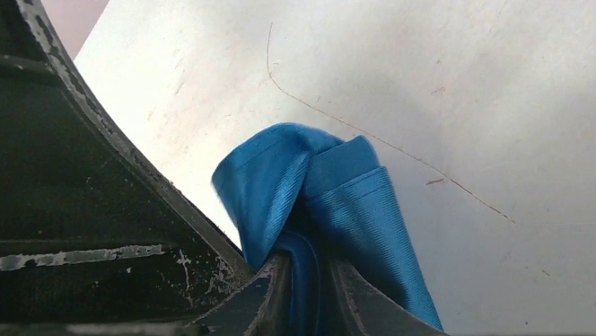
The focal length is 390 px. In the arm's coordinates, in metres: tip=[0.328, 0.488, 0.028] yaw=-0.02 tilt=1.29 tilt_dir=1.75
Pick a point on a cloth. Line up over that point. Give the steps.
Cloth: pixel (302, 184)
Where the gripper would land: (308, 256)
Gap right in the image ≈ 0.017 m
Gap up in the image ≈ 0.015 m
Image right, in the arm's axes = (cos(yaw), sin(yaw)) = (cos(-0.02), sin(-0.02)) = (1.000, -0.020)
Image up, in the arm's axes = (-sin(yaw), cos(yaw)) = (0.020, 1.000)
Move = gap right · image right + gap up · image up = 0.017 · (1.000, -0.020) + 0.015 · (0.020, 1.000) = (0.017, 0.015) m
Target = tip + move = (0.328, 0.488) + (0.017, 0.015) = (0.345, 0.503) m
Length of the move = √(0.017² + 0.015²) = 0.023 m
Lined up already (within 0.02 m)? 0.023 ≥ 0.02, so no
